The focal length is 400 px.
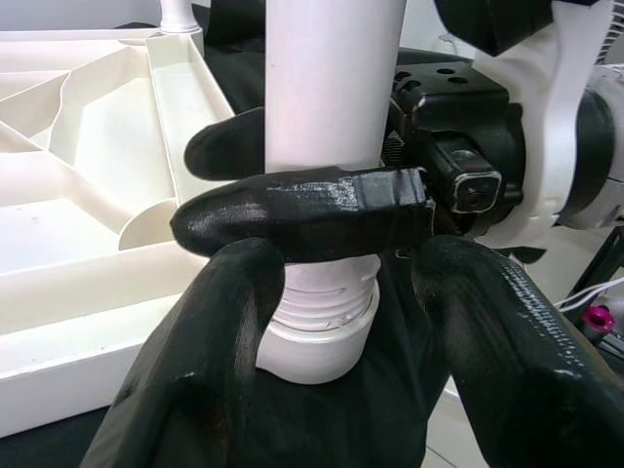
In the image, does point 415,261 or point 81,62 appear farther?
point 81,62

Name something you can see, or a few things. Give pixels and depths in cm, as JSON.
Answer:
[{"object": "corner socket", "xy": [312, 357], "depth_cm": 15.9}]

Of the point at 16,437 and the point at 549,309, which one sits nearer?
the point at 549,309

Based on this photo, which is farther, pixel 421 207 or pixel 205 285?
pixel 421 207

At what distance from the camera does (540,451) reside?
2.33 inches

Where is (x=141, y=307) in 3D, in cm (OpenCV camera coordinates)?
(-6.8, 2.8, 15.4)

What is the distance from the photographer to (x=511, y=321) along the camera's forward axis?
6.3 cm

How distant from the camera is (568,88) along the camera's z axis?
0.103m

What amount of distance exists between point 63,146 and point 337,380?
0.725 feet

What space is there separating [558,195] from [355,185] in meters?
0.060

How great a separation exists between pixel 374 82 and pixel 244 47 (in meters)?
0.430

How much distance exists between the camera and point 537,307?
0.064 metres

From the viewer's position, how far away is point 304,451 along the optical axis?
148mm

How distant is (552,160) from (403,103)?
1.75 inches

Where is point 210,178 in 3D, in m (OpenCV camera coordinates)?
(-0.042, -0.022, 0.157)

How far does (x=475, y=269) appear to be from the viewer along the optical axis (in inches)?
2.92

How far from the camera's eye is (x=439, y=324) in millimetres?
83

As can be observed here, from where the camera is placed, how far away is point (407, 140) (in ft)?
0.393
